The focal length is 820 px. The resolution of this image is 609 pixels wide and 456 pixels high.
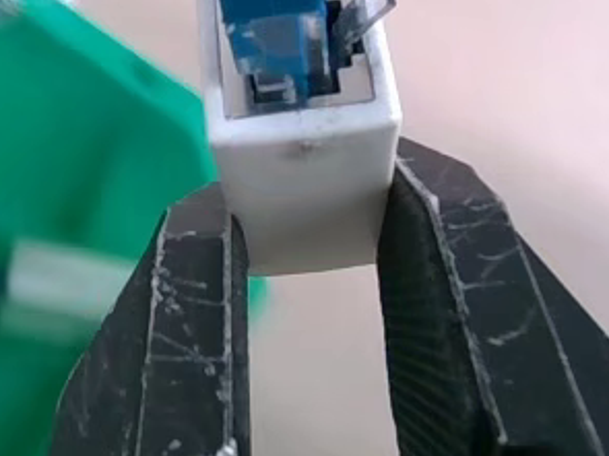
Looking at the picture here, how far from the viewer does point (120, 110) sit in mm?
198

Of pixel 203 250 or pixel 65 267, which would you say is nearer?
pixel 203 250

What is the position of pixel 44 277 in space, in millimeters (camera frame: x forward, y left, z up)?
(205, 66, -13)

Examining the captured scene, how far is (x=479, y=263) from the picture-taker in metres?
0.073

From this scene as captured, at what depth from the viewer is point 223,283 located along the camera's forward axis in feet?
0.248

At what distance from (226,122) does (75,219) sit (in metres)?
0.151

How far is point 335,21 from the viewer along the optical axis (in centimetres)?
8.1

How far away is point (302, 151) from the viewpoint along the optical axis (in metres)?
0.081

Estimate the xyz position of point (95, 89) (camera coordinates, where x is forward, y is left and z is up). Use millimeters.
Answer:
(197, 52, 34)

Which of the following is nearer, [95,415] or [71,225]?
[95,415]

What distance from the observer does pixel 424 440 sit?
7.3 centimetres

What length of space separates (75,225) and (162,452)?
0.558 feet

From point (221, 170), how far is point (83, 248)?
0.485 ft

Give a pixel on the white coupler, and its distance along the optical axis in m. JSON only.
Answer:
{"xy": [300, 151], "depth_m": 0.080}

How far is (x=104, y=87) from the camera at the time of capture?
0.644 feet

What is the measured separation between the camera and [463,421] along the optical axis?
0.207 feet

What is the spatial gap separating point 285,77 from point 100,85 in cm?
12.8
